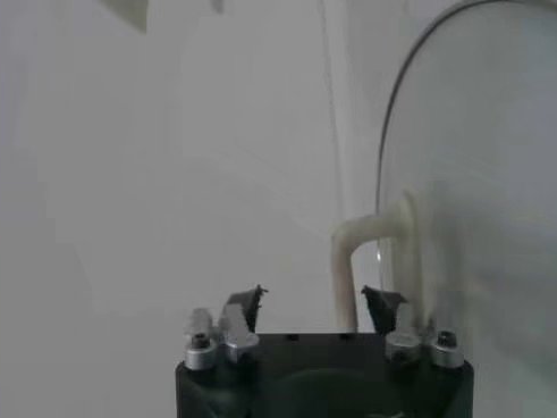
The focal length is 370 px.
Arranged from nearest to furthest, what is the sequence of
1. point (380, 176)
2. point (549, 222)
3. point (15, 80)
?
1. point (549, 222)
2. point (380, 176)
3. point (15, 80)

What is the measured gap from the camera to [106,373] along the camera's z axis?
0.526 meters

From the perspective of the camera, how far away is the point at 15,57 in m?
0.493

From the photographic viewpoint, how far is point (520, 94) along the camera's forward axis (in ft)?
0.453

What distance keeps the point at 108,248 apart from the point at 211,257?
0.456 ft

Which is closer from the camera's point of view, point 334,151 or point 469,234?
point 469,234

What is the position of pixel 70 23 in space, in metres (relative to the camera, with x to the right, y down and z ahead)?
(-0.271, -0.242, 0.495)

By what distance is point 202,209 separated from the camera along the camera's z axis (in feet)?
1.710

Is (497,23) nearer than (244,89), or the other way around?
(497,23)

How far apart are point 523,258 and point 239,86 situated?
0.440 metres

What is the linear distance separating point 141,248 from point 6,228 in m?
0.175

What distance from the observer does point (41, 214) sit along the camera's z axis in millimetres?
505

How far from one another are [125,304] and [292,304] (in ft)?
0.761

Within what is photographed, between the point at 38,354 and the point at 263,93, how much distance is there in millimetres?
472

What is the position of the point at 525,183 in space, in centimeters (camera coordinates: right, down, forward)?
(9.6, -1.0, 14.0)

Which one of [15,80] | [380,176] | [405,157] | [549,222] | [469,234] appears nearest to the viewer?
[549,222]

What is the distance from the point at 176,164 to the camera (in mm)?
515

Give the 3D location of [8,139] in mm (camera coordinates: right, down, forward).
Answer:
(-352, -91, 497)

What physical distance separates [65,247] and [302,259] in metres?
0.323

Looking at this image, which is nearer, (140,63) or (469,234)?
(469,234)

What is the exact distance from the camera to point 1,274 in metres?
0.506

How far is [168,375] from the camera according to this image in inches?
20.97

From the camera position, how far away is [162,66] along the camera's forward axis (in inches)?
19.88
